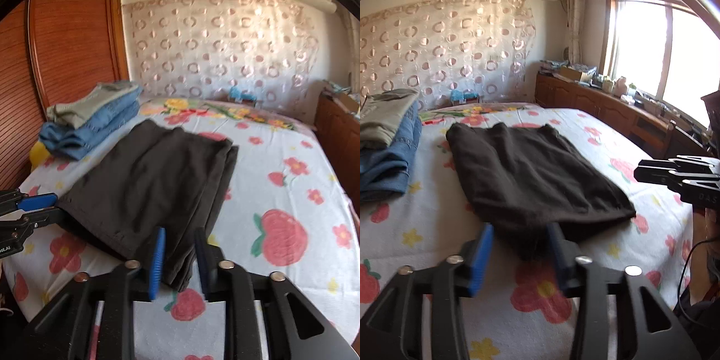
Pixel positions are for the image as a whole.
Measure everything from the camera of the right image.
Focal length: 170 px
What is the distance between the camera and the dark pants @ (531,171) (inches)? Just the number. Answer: 8.8
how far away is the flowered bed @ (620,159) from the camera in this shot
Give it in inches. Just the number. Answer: 13.1
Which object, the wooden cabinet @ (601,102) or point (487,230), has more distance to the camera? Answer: wooden cabinet @ (601,102)
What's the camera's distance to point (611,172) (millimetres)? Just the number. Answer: 285
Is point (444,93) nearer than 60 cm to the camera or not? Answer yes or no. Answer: No.
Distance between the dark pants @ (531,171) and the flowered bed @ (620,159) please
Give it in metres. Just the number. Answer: 0.214
